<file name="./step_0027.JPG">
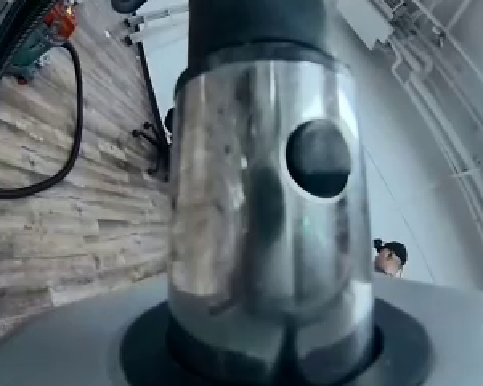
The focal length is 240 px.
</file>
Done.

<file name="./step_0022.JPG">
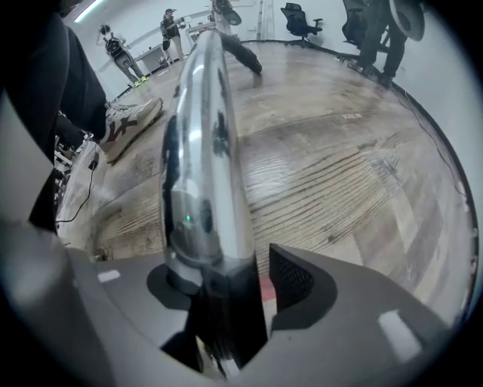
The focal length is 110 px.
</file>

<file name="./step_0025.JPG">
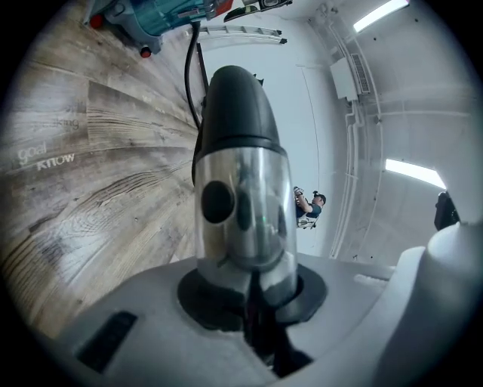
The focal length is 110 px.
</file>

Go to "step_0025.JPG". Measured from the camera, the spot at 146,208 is 0.3 m away.
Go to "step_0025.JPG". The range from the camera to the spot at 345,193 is 2.3 m.
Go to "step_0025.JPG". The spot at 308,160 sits 2.4 m from the camera.
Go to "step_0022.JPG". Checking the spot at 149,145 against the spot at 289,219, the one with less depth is the spot at 289,219.
